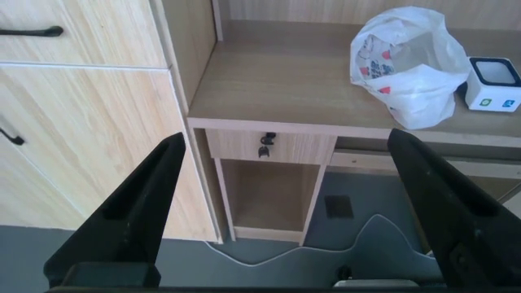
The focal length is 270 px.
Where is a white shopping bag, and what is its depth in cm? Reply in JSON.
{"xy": [408, 61], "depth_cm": 62.5}
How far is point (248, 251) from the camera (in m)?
0.96
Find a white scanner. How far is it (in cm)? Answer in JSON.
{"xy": [493, 83], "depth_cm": 50.5}
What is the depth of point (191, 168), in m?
0.62
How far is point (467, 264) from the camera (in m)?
0.08
